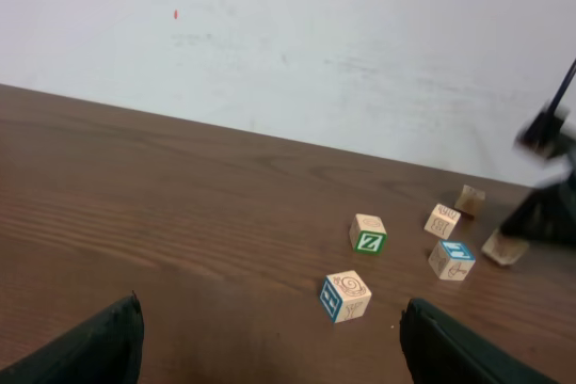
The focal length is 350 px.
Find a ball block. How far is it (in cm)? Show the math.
Position in the image: (443, 220)
Edges: (436, 234), (449, 208)
Span in pixels = √((449 − 436)² + (234 − 208)²) = 29 px
Real span ≈ 3.6 cm
Depth = focal length × real span ÷ span in pixels = 350 × 3.6 ÷ 29 = 43.4 cm
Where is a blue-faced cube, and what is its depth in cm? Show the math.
Position in the image: (452, 259)
Edges: (451, 241), (451, 280)
Span in pixels = 280 − 241 = 39 px
Real span ≈ 4.0 cm
Depth = focal length × real span ÷ span in pixels = 350 × 4.0 ÷ 39 = 35.9 cm
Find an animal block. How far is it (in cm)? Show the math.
Position in the image: (504, 249)
Edges: (496, 261), (511, 237)
Span in pixels = √((511 − 496)² + (261 − 237)²) = 28 px
Real span ≈ 3.3 cm
Depth = focal length × real span ÷ span in pixels = 350 × 3.3 ÷ 28 = 41.2 cm
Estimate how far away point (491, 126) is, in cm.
56.2
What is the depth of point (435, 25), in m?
0.49
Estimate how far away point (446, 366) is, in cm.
7.2
